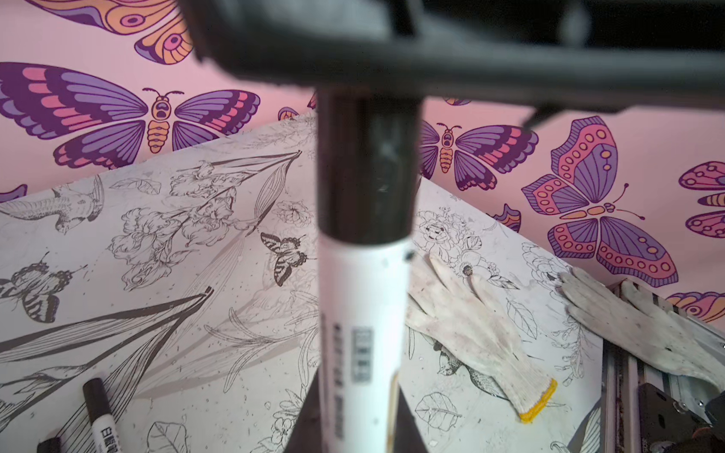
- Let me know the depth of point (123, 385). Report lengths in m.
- ~0.262 meters
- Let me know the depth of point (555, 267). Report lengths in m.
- ~0.518 meters
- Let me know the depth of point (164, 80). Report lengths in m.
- ~0.445 meters
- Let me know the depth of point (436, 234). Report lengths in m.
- ~0.510 meters
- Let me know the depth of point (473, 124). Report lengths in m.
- ~0.576 meters
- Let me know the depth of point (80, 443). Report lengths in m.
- ~0.231 meters
